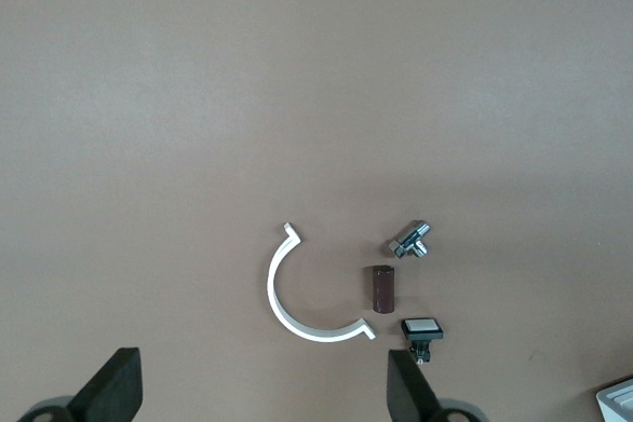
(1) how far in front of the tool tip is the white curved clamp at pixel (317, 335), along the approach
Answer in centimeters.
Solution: 41.0 cm along the approach axis.
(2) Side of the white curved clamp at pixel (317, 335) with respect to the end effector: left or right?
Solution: right
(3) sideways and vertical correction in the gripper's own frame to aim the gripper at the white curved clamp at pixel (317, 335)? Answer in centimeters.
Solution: Move the gripper 4.6 cm right and 14.2 cm down.
